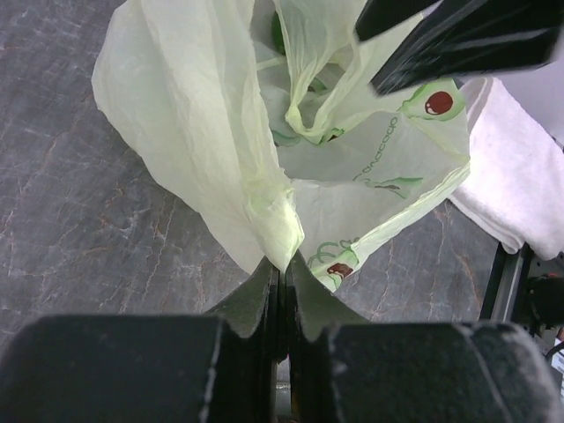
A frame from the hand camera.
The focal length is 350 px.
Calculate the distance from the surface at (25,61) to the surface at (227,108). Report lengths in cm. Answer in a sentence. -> It comes to 27.5 centimeters.
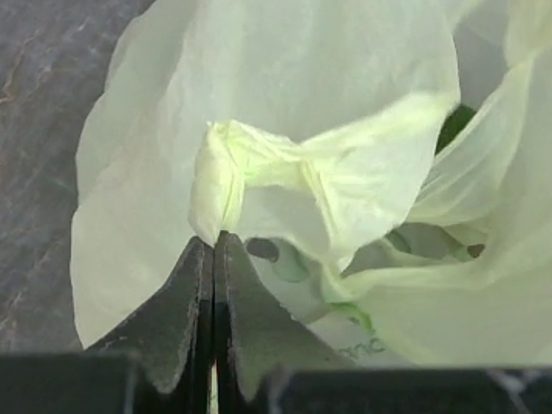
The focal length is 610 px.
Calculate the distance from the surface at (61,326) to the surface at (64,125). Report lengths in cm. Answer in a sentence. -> It comes to 13.4 centimeters.
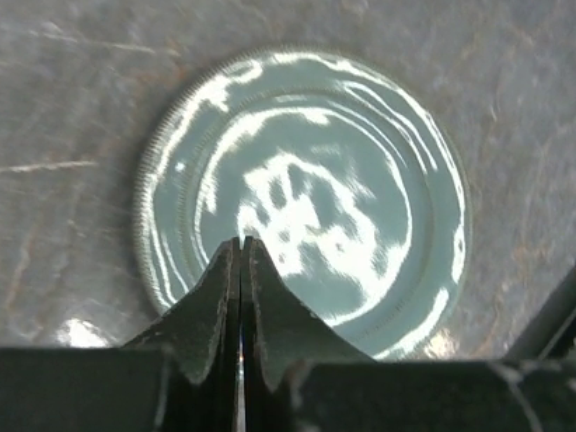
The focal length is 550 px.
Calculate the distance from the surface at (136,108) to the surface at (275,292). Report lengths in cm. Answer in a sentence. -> It comes to 26.7 centimeters.
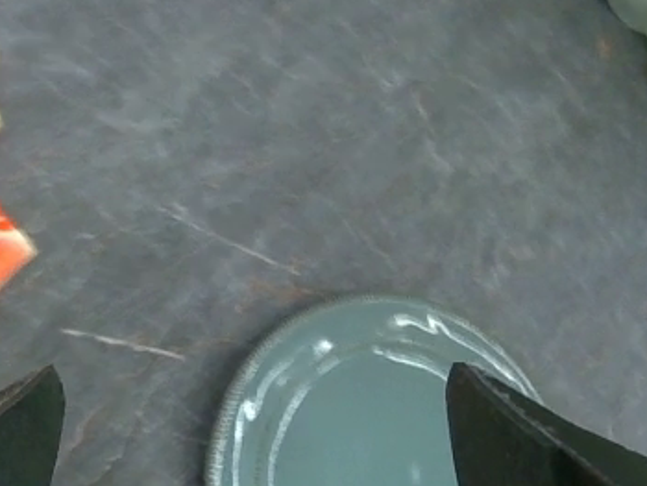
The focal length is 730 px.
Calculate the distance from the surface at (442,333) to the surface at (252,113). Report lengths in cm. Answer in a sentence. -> It comes to 18.4 centimeters.
